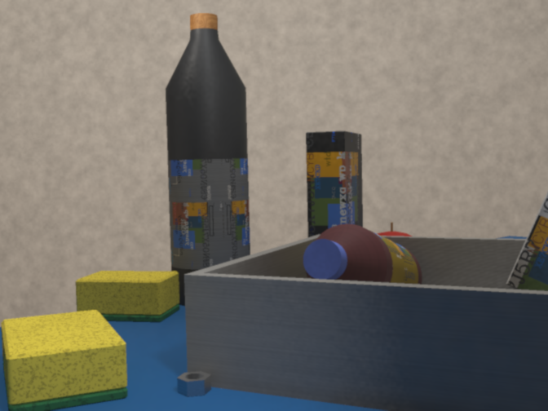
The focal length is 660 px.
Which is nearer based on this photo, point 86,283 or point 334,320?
point 334,320

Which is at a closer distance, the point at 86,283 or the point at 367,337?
the point at 367,337

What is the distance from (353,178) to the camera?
0.729 metres

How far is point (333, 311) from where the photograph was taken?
403 mm

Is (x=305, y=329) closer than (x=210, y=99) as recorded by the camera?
Yes

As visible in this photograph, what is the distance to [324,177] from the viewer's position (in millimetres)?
697

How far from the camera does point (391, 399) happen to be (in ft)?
1.286

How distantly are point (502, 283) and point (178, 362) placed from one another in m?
0.301

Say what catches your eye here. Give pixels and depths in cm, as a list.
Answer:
- nut [194,383]: 42.4 cm
- bottle [206,155]: 68.6 cm
- sponge [130,294]: 63.4 cm

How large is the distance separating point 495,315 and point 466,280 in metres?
0.257

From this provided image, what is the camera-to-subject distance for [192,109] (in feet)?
2.244

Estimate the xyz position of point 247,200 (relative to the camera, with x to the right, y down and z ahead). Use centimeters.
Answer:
(-2.9, -0.6, 72.2)

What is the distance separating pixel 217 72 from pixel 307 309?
0.355m

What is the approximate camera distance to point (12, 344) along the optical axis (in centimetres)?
42.0

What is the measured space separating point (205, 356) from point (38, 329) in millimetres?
119

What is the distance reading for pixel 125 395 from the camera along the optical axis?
16.66 inches

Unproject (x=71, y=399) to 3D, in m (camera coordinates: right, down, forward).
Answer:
(-0.126, 0.120, 0.410)

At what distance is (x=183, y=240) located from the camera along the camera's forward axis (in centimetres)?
69.8
